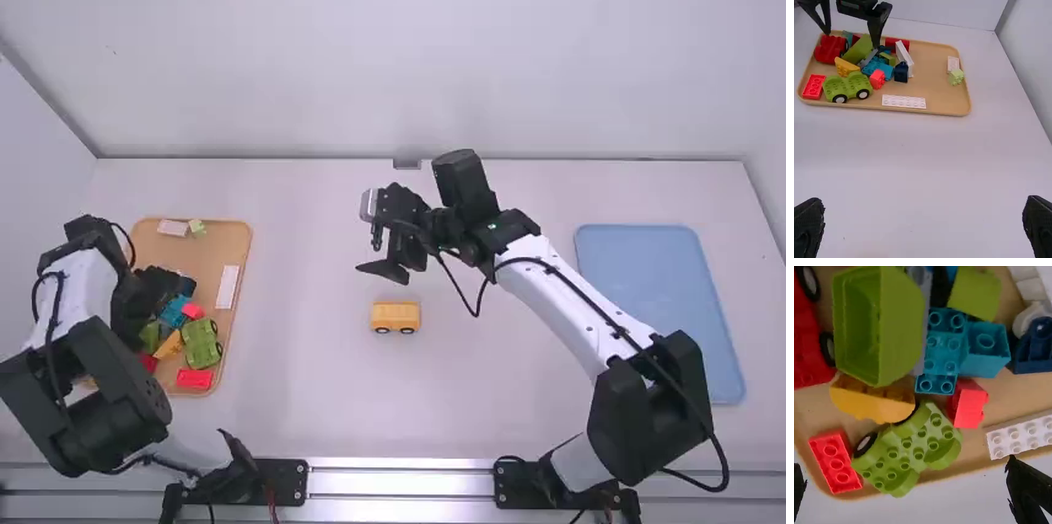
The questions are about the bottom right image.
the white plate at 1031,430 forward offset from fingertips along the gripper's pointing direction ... 9.1cm
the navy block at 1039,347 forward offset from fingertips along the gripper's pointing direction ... 7.3cm
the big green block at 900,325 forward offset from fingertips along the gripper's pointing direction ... 5.2cm
